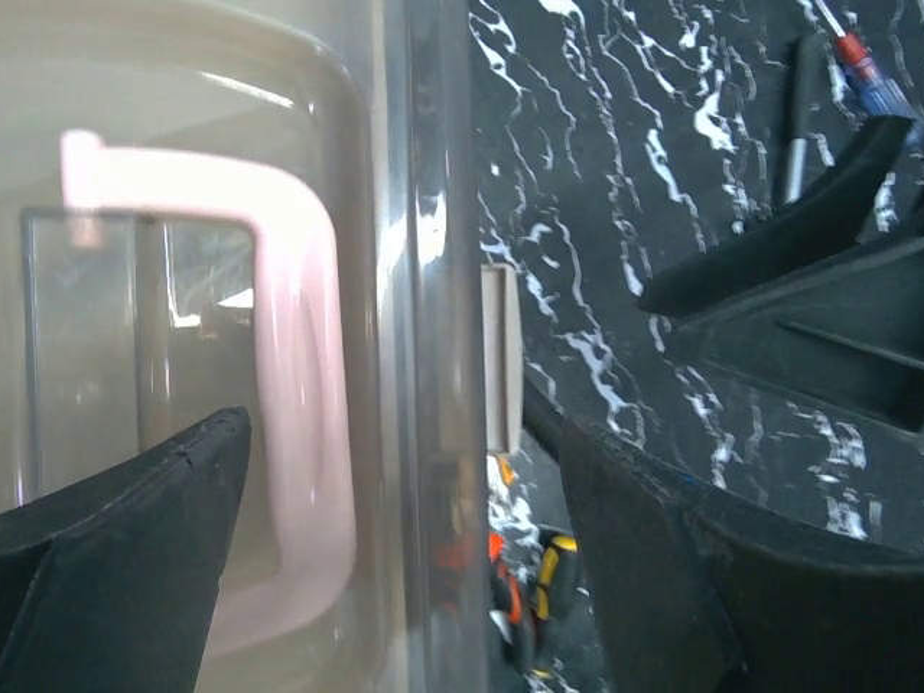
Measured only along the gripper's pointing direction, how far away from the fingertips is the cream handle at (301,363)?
9 mm along the approach axis.
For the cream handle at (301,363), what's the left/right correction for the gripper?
23 mm left or so.
